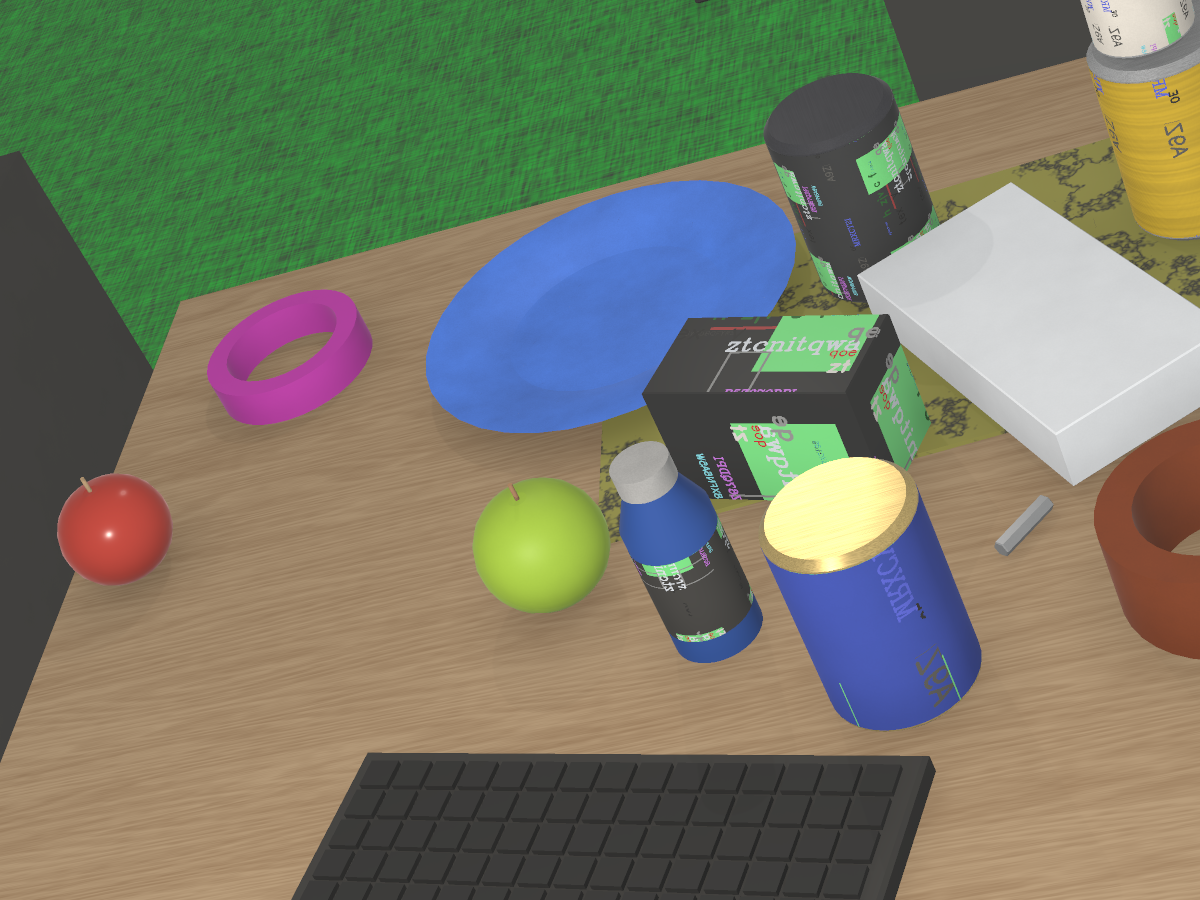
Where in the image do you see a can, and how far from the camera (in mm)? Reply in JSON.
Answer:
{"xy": [871, 593], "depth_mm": 1095}

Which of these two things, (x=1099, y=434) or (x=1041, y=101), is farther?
(x=1041, y=101)

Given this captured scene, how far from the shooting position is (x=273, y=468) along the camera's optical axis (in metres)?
1.517

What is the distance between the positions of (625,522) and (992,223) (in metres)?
0.304

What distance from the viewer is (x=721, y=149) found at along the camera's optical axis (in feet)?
9.946

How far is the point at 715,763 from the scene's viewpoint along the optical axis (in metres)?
1.155

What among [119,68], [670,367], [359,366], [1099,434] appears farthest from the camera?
[119,68]

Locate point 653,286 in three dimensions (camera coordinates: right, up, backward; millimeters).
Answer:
(32, 98, -1501)

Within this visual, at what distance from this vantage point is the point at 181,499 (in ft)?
5.017

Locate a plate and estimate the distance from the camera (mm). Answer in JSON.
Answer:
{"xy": [603, 303], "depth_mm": 1507}

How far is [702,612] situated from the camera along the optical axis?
121.4cm

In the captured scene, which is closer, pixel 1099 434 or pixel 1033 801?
pixel 1033 801

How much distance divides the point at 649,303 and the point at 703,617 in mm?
321

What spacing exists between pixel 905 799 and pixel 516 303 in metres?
0.535

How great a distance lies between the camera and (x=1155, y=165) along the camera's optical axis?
1.316 m

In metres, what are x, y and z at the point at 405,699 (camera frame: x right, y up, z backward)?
(-0.101, -0.129, -1.302)

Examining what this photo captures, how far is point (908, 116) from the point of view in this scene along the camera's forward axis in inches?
61.14

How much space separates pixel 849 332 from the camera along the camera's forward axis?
1.266 meters

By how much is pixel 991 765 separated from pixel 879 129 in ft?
1.285
